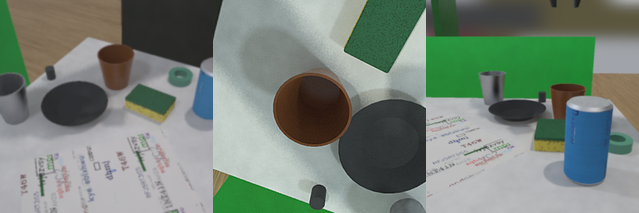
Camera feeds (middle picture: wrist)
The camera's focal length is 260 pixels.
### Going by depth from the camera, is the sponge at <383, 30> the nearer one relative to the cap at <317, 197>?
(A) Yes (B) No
(A)

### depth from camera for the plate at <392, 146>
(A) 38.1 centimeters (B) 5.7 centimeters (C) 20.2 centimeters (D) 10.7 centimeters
(A)

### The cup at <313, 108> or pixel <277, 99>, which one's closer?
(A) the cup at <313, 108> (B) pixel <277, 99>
(B)

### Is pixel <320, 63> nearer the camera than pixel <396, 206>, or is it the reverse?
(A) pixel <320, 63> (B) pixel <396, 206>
(A)

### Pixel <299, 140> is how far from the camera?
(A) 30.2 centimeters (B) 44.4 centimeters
(A)

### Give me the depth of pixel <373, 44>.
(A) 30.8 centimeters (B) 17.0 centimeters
(A)

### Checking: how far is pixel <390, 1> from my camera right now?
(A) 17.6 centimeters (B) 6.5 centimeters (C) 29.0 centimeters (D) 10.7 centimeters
(C)

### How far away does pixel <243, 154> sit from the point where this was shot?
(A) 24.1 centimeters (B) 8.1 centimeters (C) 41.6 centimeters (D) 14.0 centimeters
(C)

